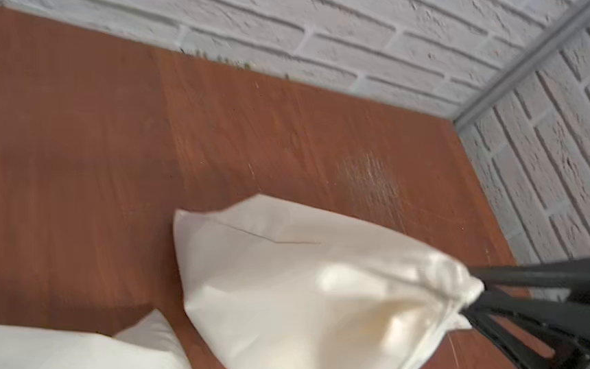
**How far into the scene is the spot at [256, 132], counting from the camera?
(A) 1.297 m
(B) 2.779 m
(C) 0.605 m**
C

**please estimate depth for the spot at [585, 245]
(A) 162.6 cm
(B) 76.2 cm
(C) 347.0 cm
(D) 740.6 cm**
B

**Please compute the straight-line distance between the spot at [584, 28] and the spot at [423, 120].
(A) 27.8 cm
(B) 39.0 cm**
A

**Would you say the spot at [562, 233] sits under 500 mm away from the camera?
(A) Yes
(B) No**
B

